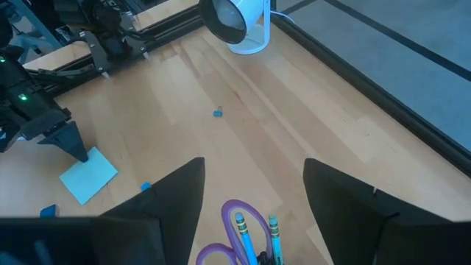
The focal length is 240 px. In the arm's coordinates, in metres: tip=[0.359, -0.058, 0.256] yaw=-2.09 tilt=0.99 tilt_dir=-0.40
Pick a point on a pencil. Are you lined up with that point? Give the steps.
Pencil: at (239, 217)
Where the gripper would land if lowered vertically: (272, 236)
Error right in the picture ≈ -0.026 m
Error up in the picture ≈ 0.012 m
Picture right, in the arm's axes = (cos(yaw), sin(yaw)) = (cos(-2.09), sin(-2.09)) = (-0.496, -0.868)
Picture up, in the arm's axes = (-sin(yaw), cos(yaw)) = (0.868, -0.496)
Move = error right · picture right + error up · picture up = -0.026 · (-0.496, -0.868) + 0.012 · (0.868, -0.496) = (0.023, 0.017) m
New position = tip + move = (0.359, -0.058) + (0.023, 0.017) = (0.382, -0.041) m
Distance to move = √(0.023² + 0.017²) = 0.029 m
Lined up (within 0.02 m)? 0.029 ≥ 0.02, so no
